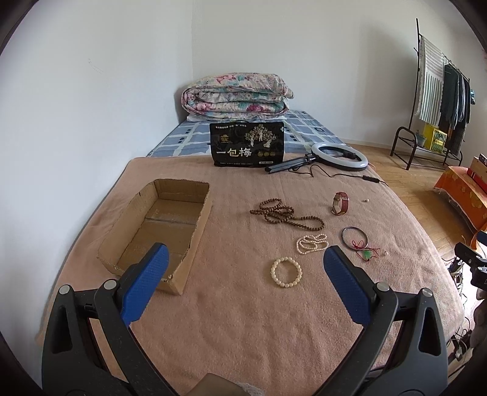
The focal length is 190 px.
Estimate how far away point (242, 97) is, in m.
1.122
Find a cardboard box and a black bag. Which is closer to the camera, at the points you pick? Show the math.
Cardboard box: pixel (169, 212), depth ≈ 42.9 cm
Black bag: pixel (240, 143), depth ≈ 58.3 cm
Compare the depths: 42.9 < 58.3
Closer to the camera: cardboard box
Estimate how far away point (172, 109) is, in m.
1.048
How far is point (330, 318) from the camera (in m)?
0.229
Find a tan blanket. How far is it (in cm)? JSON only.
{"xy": [234, 325], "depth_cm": 23.3}
